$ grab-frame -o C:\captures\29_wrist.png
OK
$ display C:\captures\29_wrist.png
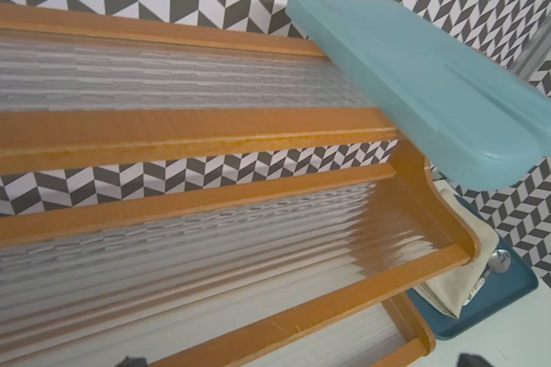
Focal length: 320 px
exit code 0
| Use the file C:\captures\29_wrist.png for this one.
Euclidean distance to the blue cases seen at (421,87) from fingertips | 15.9cm. |
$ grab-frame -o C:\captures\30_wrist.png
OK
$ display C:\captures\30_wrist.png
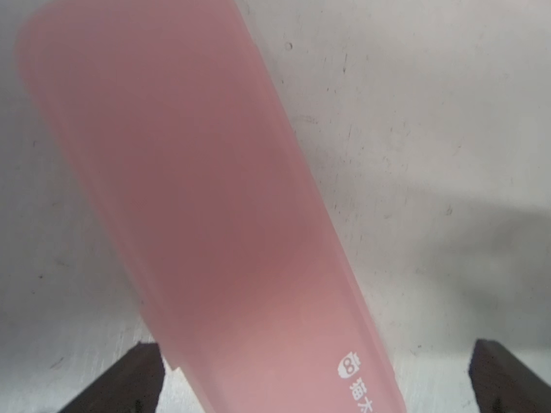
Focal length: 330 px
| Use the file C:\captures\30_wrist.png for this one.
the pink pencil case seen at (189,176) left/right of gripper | Left. |
